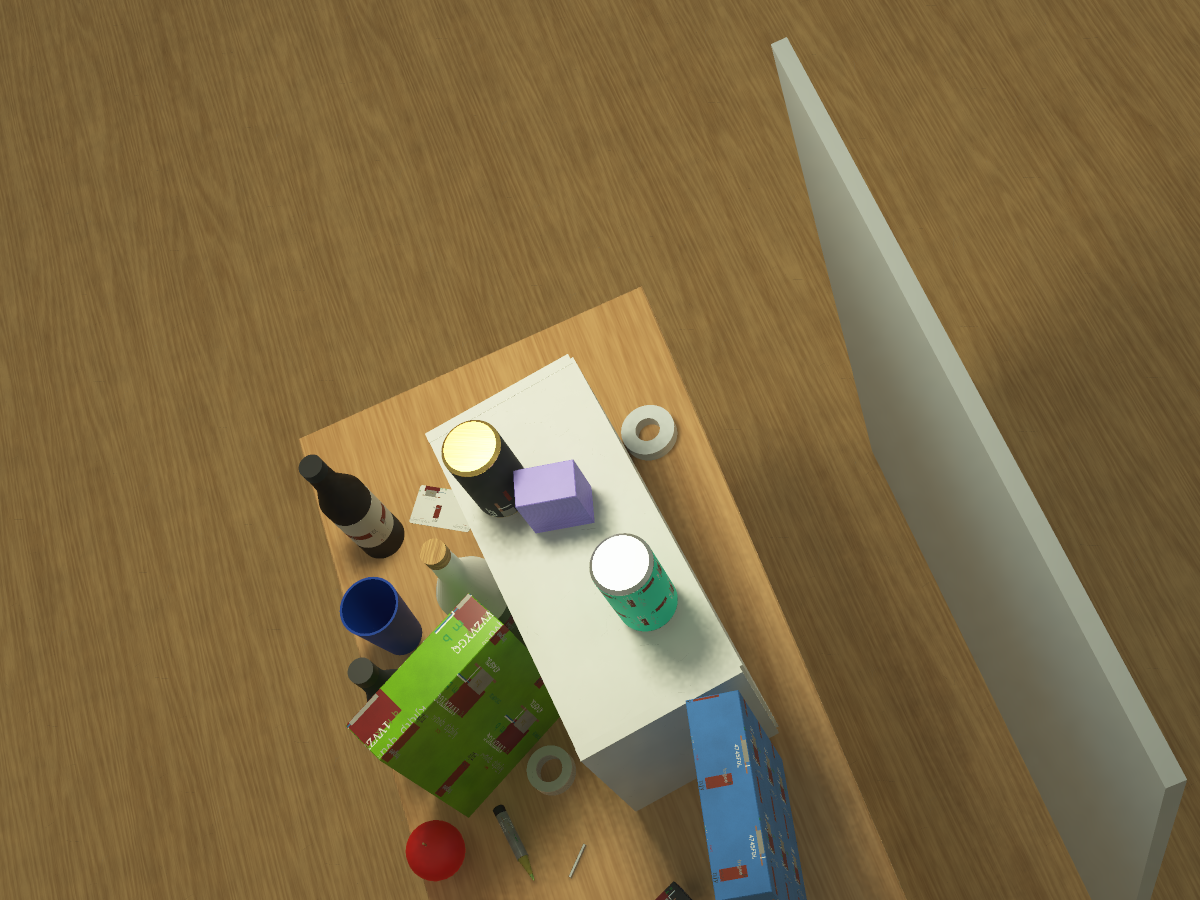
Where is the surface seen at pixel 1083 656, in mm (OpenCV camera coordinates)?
(461, 197, 1527)

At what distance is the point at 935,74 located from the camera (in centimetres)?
313.4

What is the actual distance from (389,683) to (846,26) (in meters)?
2.037

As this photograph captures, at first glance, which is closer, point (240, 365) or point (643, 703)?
point (643, 703)

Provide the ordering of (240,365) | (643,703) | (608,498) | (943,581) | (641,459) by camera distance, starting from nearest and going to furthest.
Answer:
(643,703) → (608,498) → (641,459) → (943,581) → (240,365)

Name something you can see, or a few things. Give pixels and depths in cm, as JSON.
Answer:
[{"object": "card", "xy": [438, 509], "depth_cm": 208.2}]

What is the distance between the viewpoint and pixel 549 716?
6.230ft

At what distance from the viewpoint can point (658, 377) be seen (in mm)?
2081

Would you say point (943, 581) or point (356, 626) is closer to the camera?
point (356, 626)

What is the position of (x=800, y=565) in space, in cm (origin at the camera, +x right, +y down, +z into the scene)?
(34.9, 20.1, 278.4)

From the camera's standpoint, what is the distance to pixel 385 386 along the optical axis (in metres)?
3.158

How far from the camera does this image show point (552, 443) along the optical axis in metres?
1.800

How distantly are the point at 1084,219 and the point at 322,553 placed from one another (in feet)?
5.068

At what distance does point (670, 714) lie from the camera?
1642 mm

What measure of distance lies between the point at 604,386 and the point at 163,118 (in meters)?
1.928

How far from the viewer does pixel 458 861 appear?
1.841m

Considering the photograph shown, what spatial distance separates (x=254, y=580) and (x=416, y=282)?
682 millimetres

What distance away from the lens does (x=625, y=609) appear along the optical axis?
1613 mm
